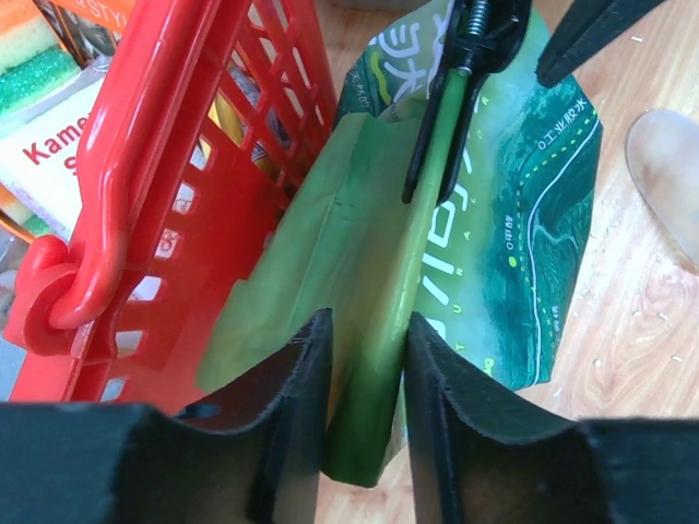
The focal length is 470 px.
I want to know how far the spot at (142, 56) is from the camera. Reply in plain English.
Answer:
Depth: 0.105 metres.
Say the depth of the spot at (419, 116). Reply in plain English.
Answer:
Approximately 0.177 metres.
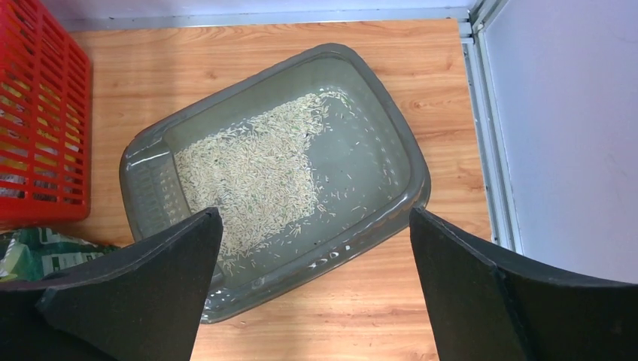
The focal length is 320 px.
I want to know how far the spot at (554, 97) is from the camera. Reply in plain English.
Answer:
Depth: 0.407 metres.
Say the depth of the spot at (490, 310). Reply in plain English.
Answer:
Approximately 0.080 metres.
